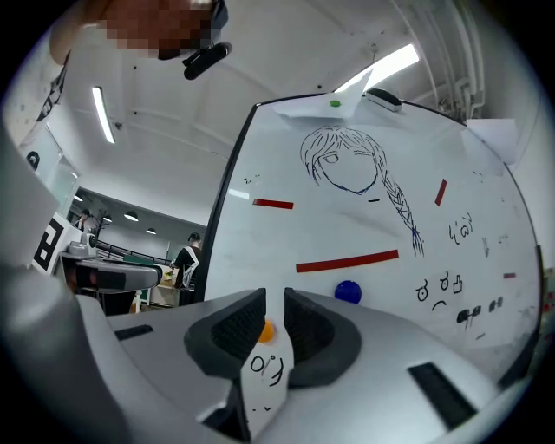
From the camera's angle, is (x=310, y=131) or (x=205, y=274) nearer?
(x=205, y=274)

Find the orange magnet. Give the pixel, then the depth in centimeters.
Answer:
(267, 329), 12.5 centimeters

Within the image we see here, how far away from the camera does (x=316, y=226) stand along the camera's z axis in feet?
0.535

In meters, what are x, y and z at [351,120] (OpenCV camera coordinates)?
(0.171, -0.238, 0.232)

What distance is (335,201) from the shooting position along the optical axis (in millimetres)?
170

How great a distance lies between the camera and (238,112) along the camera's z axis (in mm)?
1929

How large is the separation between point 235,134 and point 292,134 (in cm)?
283.8

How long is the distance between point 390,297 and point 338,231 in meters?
0.101

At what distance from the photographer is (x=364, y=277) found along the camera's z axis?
0.126m

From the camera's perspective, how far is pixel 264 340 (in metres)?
0.120

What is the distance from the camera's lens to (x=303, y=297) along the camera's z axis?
0.088 metres

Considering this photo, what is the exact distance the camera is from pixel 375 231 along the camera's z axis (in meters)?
0.142

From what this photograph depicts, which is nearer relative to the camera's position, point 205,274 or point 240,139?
point 205,274

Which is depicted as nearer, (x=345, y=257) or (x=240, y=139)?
(x=345, y=257)

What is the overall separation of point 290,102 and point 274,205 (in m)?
0.372

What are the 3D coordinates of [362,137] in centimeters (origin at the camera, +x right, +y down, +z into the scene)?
(16.7, -17.0, 20.6)

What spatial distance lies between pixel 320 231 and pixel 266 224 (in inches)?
2.86

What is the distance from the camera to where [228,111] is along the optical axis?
6.252 ft
